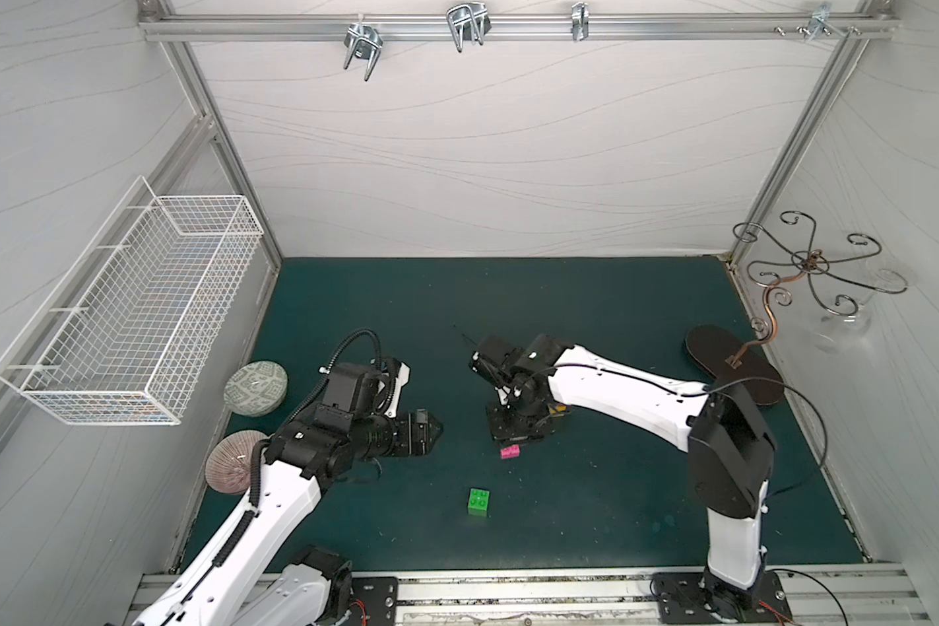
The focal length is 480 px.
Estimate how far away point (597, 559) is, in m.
0.796
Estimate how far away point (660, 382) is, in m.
0.539
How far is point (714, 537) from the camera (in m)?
0.601
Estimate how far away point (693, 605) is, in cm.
74.8
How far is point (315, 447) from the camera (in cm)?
54.9
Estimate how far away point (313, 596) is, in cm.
60.7
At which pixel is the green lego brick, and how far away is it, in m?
(478, 501), 0.819 m
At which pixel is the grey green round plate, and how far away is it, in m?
(257, 388), 0.981 m
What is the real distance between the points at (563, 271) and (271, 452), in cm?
83.0
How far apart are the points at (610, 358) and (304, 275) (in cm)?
88.5
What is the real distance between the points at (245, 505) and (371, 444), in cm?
18.6
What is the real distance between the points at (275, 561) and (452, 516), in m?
0.400
